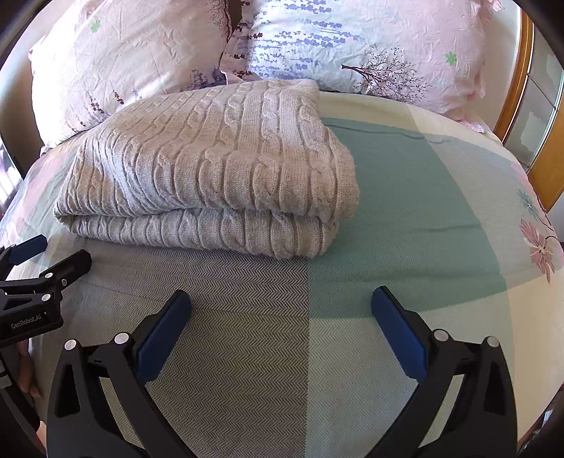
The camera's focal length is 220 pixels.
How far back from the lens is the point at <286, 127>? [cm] 11.6 cm
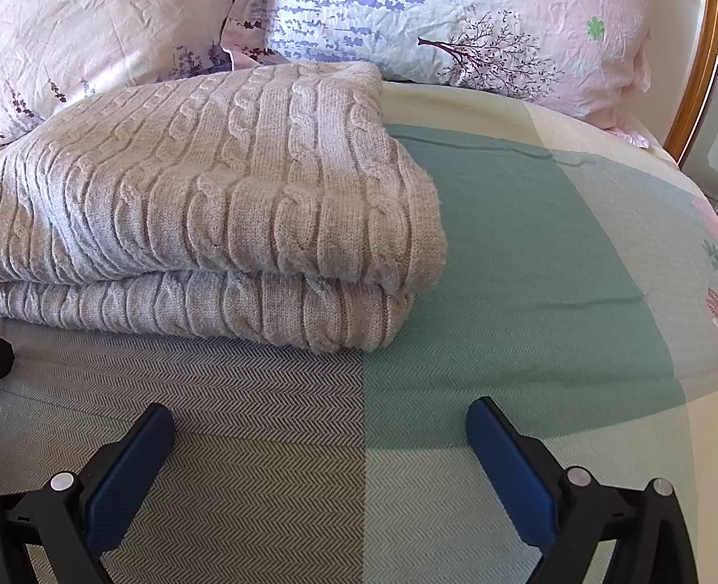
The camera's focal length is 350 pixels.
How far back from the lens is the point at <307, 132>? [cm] 12.0 cm
